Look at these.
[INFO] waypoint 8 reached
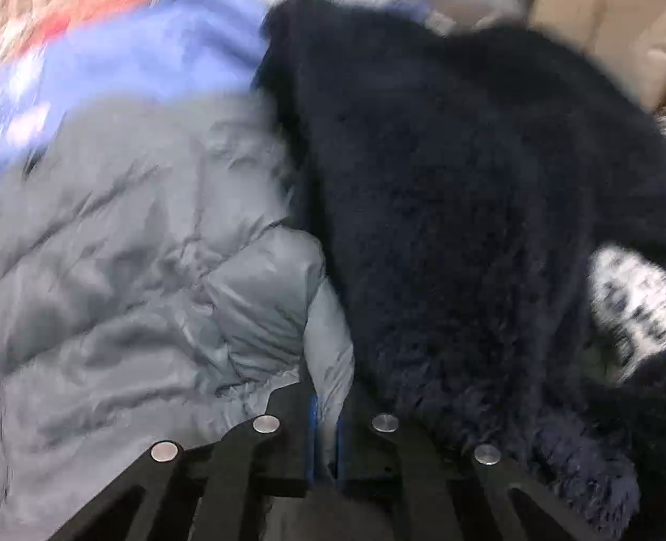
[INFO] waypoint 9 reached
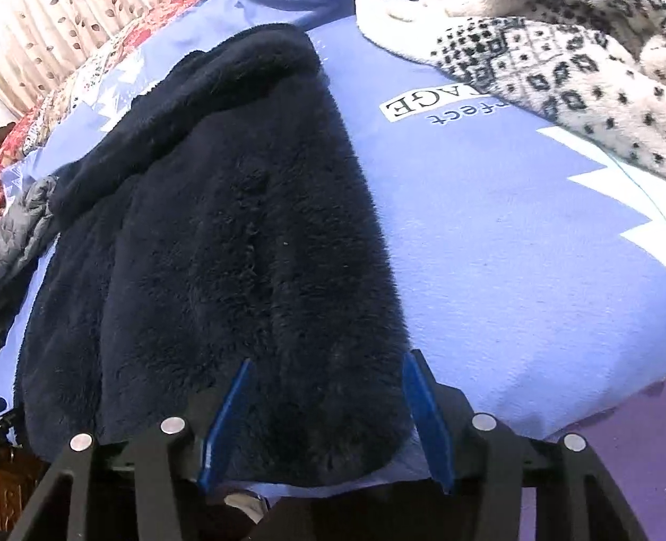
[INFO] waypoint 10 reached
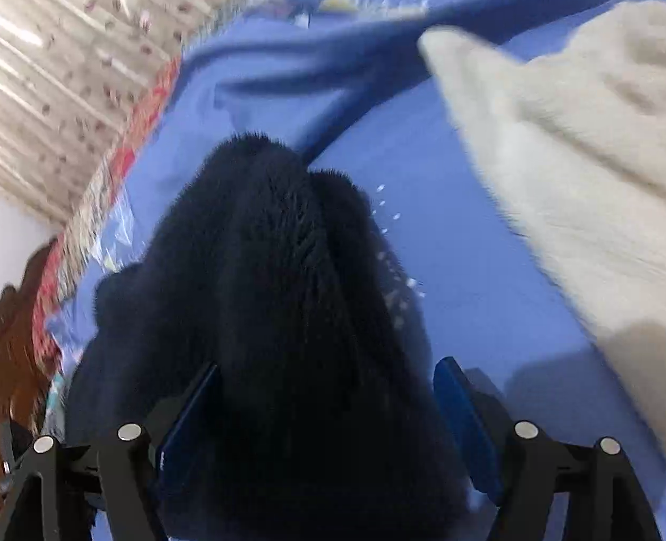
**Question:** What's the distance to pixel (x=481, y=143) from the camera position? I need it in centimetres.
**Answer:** 14.4 centimetres

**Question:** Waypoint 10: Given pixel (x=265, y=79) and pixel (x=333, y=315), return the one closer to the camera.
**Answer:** pixel (x=333, y=315)

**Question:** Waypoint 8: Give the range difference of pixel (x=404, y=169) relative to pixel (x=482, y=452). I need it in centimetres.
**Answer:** 4.8 centimetres

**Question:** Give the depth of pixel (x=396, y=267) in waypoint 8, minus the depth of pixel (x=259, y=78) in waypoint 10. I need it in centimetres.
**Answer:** -16.4 centimetres

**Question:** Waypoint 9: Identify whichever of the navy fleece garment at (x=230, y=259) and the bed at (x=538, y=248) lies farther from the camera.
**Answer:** the navy fleece garment

